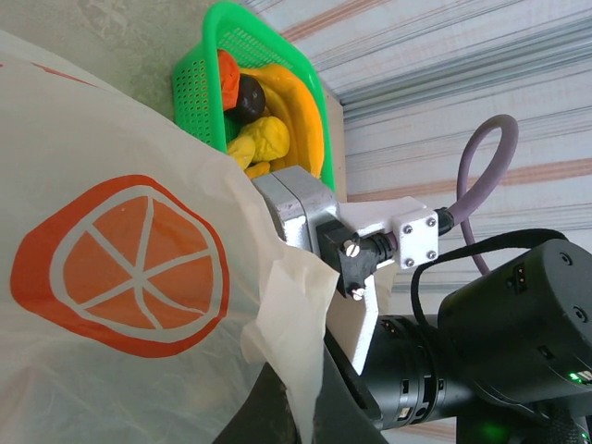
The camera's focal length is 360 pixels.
Q1. Is the surface at (205, 49) further away from the camera than the surface at (459, 101)?
A1. No.

Q2. Estimate the real-world distance between the basket seen at (199, 83) and the surface at (205, 49).
A2. 3.9cm.

Q3. Tell me the distance from the camera to the basket seen at (199, 83).
A3. 38.8cm.

Q4. Is the surface at (425, 231) less than 18cm from the camera?
A4. Yes.

Q5. I'd like the distance from the camera to the surface at (542, 383).
A5. 14.5cm.

Q6. As seen in the photo, which lies farther from the camera: the surface at (212, 64) or the surface at (370, 255)?
A6. The surface at (212, 64).

Q7. Estimate the camera's range to the surface at (566, 265).
A7. 14.6cm.

